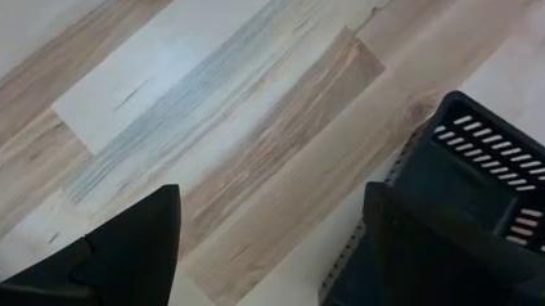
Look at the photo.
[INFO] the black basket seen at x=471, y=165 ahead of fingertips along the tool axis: 0.162 m.
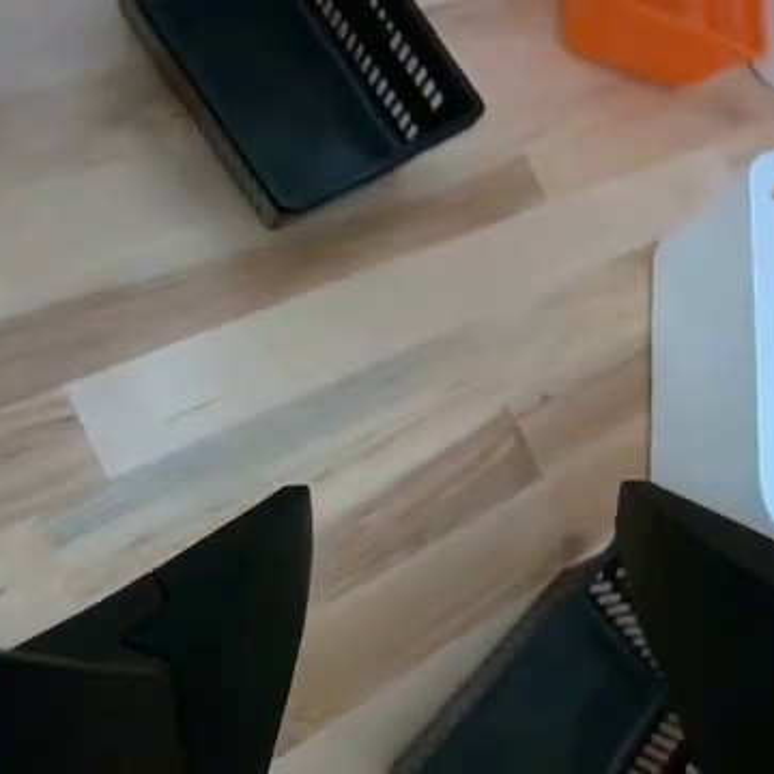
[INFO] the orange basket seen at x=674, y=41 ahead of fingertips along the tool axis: 0.350 m.
